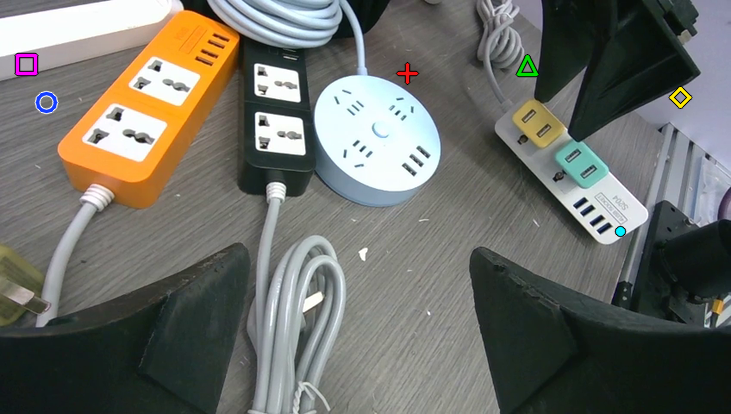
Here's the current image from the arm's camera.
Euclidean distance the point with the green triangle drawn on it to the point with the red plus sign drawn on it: 21.3cm
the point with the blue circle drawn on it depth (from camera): 24.1cm
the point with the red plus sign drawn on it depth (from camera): 39.5cm
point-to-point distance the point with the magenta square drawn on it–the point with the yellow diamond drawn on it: 76.3cm
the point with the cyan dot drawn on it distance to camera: 33.8cm
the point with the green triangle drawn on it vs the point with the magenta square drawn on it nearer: the point with the magenta square drawn on it
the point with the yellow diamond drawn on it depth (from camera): 55.2cm
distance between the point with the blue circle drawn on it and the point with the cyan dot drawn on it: 46.2cm
